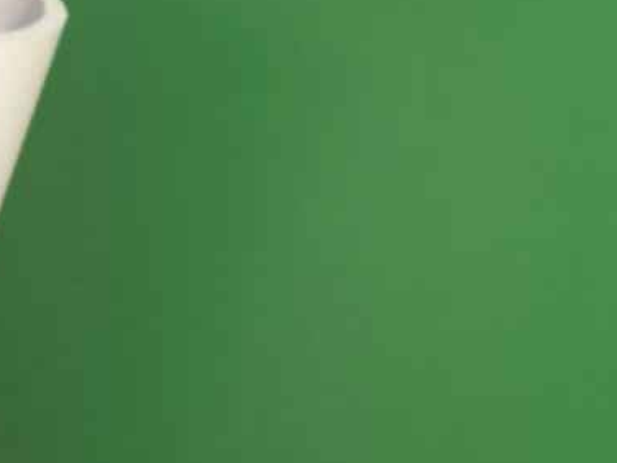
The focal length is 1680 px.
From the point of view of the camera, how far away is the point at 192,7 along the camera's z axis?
26.6 cm

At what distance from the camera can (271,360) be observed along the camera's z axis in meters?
0.260

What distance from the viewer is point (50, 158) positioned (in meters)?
0.292

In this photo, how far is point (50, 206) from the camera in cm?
29.3

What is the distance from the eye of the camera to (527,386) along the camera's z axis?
229mm

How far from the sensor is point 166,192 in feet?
0.896

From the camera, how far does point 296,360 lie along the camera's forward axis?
0.257 meters

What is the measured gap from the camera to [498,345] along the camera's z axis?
0.231 m
